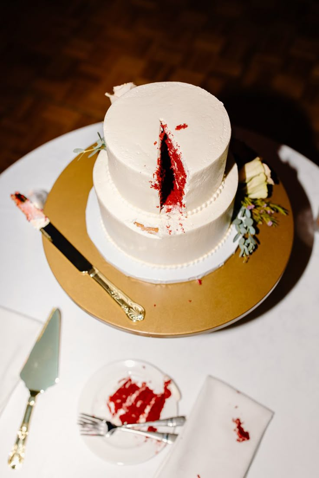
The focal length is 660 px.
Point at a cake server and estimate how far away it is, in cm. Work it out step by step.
Pixel: (37, 379)
Edges: (13, 468), (58, 308)
Size in the image = sqrt((58 - 13)^2 + (468 - 308)^2) = 166 px
Real size ≈ 26.7 cm
Depth = focal length * real size / size in the image = 660 * 26.7 / 166 = 106.2 cm
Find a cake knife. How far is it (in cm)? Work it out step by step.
Pixel: (76, 256)
Edges: (11, 194), (142, 319)
Size in the image = sqrt((142 - 11)^2 + (319 - 194)^2) = 181 px
Real size ≈ 29.1 cm
Depth = focal length * real size / size in the image = 660 * 29.1 / 181 = 106.1 cm
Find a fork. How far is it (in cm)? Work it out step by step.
Pixel: (110, 427)
Edges: (78, 424), (183, 424)
Size in the image = 183 - 78 = 105 px
Real size ≈ 16.1 cm
Depth = focal length * real size / size in the image = 660 * 16.1 / 105 = 101.2 cm
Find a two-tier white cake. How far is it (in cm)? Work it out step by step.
Pixel: (166, 173)
Edges: (166, 83), (167, 266)
Size in the image = sqrt((167 - 166)^2 + (266 - 83)^2) = 183 px
Real size ≈ 26.7 cm
Depth = focal length * real size / size in the image = 660 * 26.7 / 183 = 96.3 cm
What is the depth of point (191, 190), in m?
0.942
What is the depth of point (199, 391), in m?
1.060
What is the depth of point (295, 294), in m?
1.142
